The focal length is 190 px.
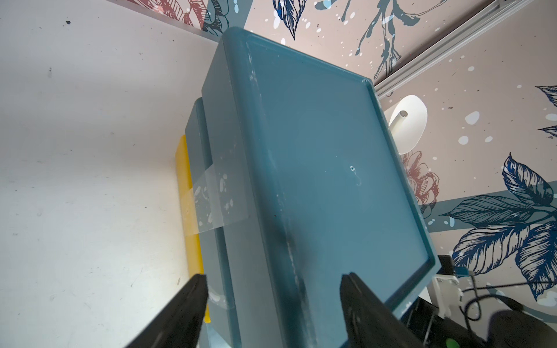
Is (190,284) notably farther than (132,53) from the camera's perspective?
No

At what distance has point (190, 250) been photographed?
0.248 m

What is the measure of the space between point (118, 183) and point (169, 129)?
0.103 m

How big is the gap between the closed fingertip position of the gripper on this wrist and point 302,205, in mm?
43

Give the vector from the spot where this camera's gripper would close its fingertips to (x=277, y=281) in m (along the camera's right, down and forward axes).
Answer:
(0.001, 0.003, 0.005)

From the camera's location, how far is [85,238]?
0.223m

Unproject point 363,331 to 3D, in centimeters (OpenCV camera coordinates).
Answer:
(3.4, 5.9, 7.6)

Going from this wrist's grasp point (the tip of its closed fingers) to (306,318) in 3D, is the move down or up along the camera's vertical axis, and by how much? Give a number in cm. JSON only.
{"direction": "down", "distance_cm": 2.0}

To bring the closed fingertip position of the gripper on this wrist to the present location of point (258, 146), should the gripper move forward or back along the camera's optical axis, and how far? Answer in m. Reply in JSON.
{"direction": "forward", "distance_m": 0.021}

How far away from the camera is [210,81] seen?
16.1 centimetres

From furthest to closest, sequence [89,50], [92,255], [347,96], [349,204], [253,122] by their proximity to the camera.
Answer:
[89,50] → [92,255] → [347,96] → [349,204] → [253,122]

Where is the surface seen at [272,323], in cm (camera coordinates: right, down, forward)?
(-0.1, 7.6, 10.3)

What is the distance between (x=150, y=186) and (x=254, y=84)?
0.230 metres

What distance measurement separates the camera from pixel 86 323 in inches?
8.02

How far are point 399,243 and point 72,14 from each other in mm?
506

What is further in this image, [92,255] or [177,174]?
[177,174]

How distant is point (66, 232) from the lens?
8.49 inches

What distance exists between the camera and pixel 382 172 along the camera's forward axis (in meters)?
0.195

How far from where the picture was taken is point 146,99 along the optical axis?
12.14 inches

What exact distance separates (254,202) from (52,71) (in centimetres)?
34.3

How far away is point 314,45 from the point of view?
55.9 cm

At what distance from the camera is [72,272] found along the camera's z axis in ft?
0.687

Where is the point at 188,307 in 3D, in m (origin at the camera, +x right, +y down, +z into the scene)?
(-0.033, 0.050, 0.075)

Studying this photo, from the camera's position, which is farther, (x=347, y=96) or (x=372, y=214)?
(x=347, y=96)

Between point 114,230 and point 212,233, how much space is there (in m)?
0.158

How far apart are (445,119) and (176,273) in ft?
2.672

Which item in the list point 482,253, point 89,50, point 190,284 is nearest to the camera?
point 190,284
